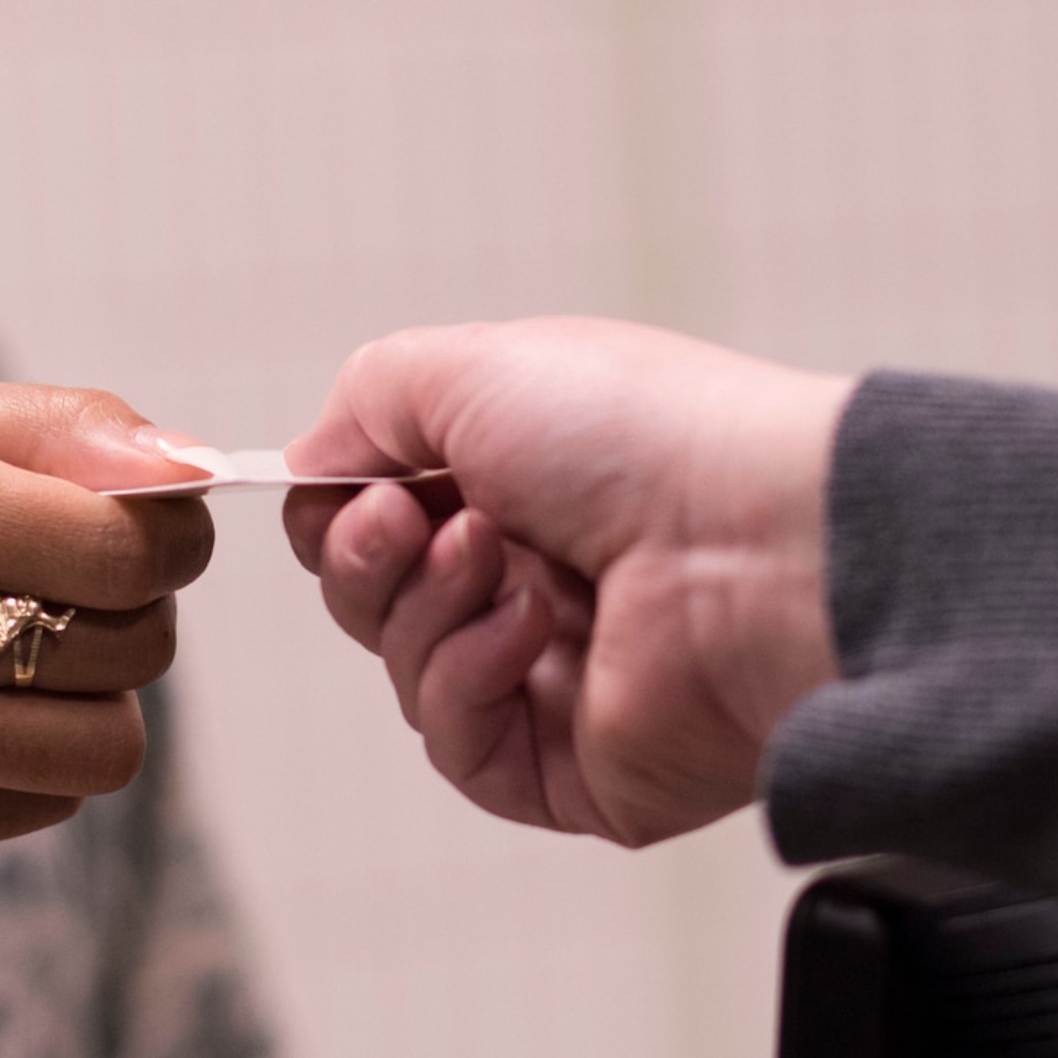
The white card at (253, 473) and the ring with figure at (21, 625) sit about 6.0 centimetres from each other.
